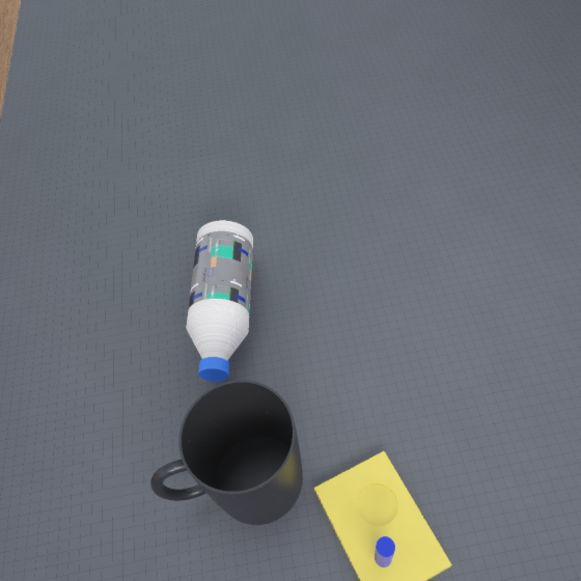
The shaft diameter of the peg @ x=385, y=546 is 1.5 centimetres.
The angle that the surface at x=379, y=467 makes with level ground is 0°.
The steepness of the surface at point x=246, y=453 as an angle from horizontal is 0°.
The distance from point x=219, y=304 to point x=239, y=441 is 13.8 centimetres.
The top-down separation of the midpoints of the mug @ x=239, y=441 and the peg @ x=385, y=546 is 13.3 centimetres.
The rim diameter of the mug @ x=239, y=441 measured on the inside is 8.8 centimetres.
